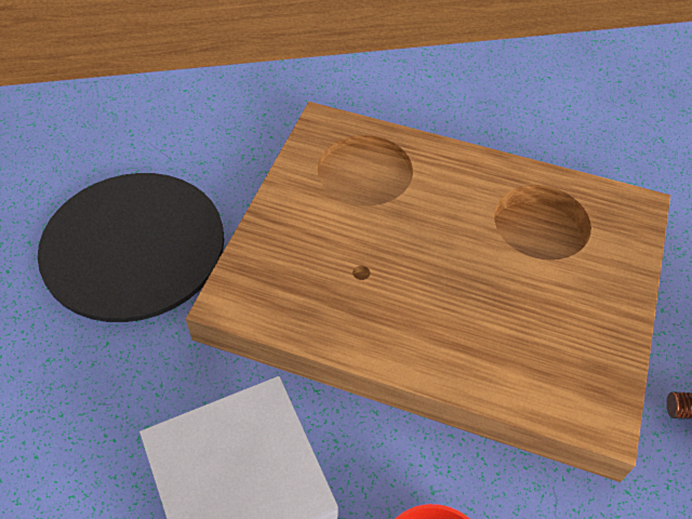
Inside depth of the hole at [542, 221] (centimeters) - 1.4 centimetres
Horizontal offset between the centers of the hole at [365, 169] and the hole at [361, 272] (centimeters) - 6.7 centimetres
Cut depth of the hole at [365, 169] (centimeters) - 0.6 centimetres
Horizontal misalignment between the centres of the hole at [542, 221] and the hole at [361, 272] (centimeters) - 9.7 centimetres
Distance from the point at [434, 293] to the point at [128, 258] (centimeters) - 15.5 centimetres
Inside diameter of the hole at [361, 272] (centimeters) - 0.8 centimetres
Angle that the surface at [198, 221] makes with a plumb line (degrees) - 90 deg
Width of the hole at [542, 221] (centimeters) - 4.9 centimetres
